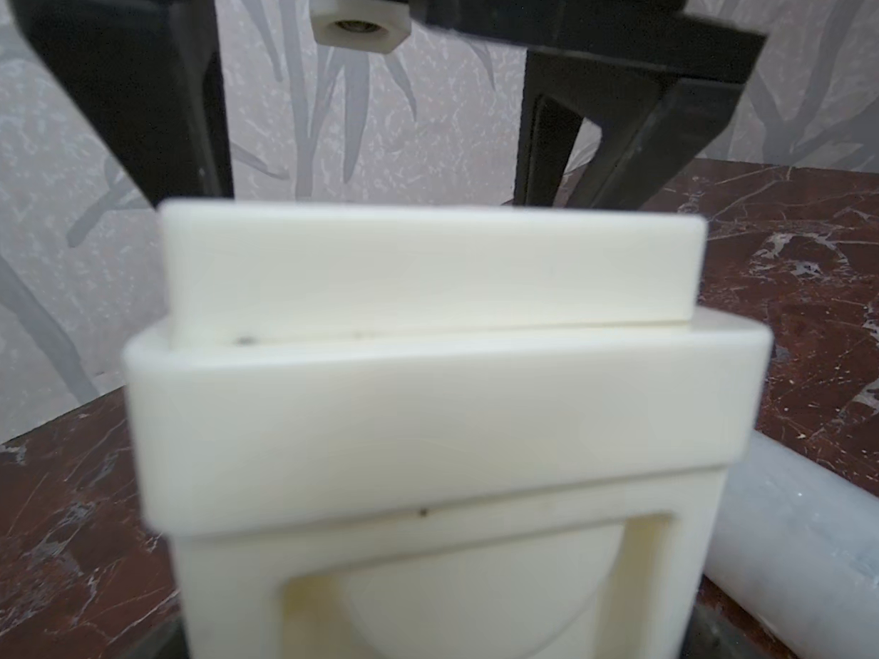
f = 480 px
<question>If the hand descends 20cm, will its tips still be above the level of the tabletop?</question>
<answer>No</answer>
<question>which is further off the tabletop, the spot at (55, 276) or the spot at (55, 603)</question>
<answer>The spot at (55, 276)</answer>
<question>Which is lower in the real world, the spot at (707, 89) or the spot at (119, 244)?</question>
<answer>The spot at (119, 244)</answer>
